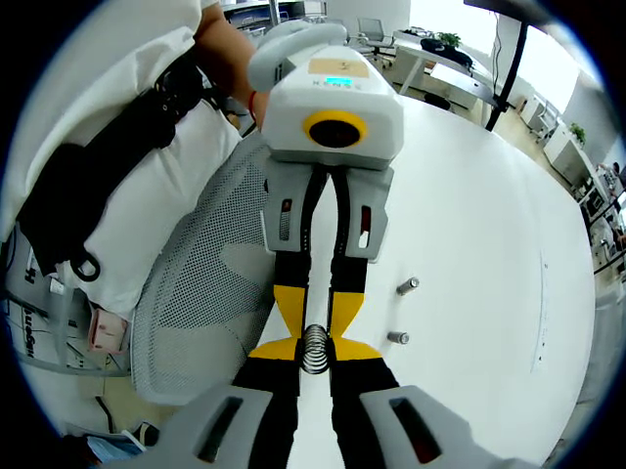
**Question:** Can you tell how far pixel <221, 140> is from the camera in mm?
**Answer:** 212

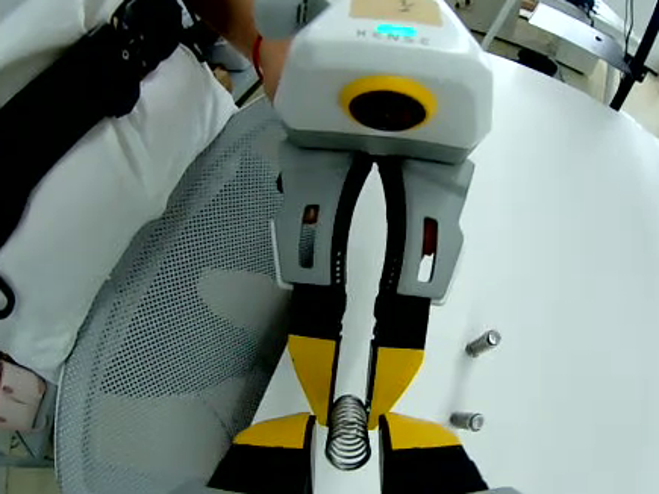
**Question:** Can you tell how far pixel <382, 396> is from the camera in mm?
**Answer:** 131

